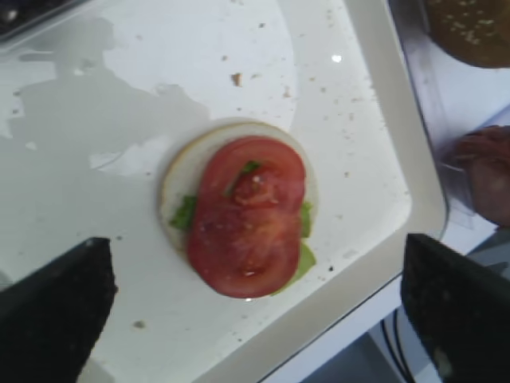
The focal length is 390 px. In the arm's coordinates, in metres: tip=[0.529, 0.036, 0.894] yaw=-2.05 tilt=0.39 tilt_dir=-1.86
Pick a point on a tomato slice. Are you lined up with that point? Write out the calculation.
Tomato slice: pixel (247, 216)
Where the gripper would land: (189, 178)
Gap right in the picture ≈ 0.026 m
Gap up in the picture ≈ -0.019 m
Picture right, in the arm's axes = (cos(yaw), sin(yaw)) = (cos(-2.05), sin(-2.05)) = (-0.461, -0.887)
Picture up, in the arm's axes = (-sin(yaw), cos(yaw)) = (0.887, -0.461)
Move = gap right × picture right + gap up × picture up = 0.026 × (-0.461, -0.887) + (-0.019) × (0.887, -0.461) = (-0.029, -0.014) m
Goal = tip + move = (0.529, 0.036) + (-0.029, -0.014) = (0.500, 0.022) m
Length of the move = √((-0.029)² + (-0.014)²) = 0.032 m
Lined up (within 0.02 m)? 0.032 ≥ 0.02, so no
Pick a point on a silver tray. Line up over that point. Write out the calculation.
Silver tray: pixel (398, 199)
Where the gripper would land: (189, 178)
Gap right in the picture ≈ 0.155 m
Gap up in the picture ≈ -0.040 m
Picture right, in the arm's axes = (cos(yaw), sin(yaw)) = (cos(-2.05), sin(-2.05)) = (-0.461, -0.887)
Picture up, in the arm's axes = (-sin(yaw), cos(yaw)) = (0.887, -0.461)
Move = gap right × picture right + gap up × picture up = 0.155 × (-0.461, -0.887) + (-0.040) × (0.887, -0.461) = (-0.107, -0.119) m
Goal = tip + move = (0.529, 0.036) + (-0.107, -0.119) = (0.422, -0.083) m
Length of the move = √((-0.107)² + (-0.119)²) = 0.160 m
Lined up before moving (within 0.02 m)? 0.160 ≥ 0.02, so no
